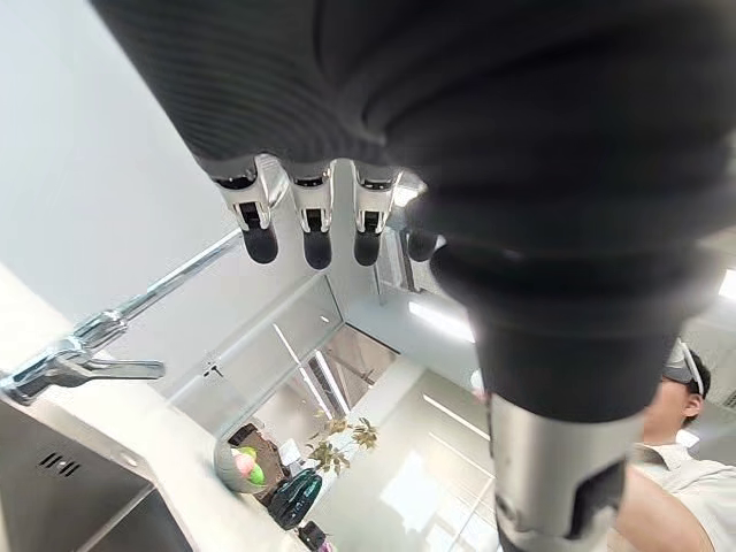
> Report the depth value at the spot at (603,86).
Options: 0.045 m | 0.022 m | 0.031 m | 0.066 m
0.045 m
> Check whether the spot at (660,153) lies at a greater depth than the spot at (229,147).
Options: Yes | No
No
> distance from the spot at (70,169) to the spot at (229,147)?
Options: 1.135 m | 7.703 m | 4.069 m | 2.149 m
1.135 m
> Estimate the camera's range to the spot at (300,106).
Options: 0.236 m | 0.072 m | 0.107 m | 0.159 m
0.072 m
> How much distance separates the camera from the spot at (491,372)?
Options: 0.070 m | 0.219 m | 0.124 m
0.070 m
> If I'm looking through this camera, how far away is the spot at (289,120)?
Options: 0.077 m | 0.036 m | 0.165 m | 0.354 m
0.077 m
